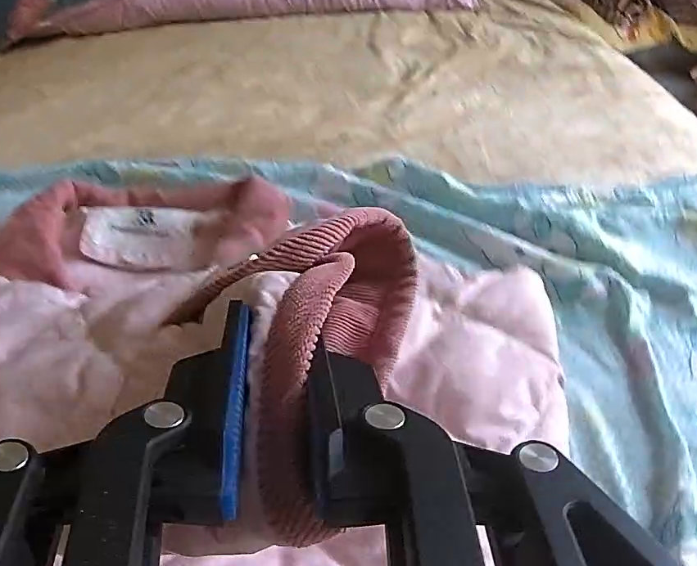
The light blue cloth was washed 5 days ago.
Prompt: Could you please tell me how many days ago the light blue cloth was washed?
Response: The light blue cloth was washed 5 days ago.

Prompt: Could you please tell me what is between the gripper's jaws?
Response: A ribbed, dusty-pink piece of fabric is between the jaws.

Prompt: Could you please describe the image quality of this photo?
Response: Slightly soft and blurry.

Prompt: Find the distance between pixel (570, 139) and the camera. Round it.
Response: 53 centimeters.

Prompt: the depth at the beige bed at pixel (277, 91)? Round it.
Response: 64 centimeters.

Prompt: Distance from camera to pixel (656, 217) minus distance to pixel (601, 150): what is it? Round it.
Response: -11 centimeters.

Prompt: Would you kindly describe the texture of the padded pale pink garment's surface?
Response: It looks soft, puffy and quilted.

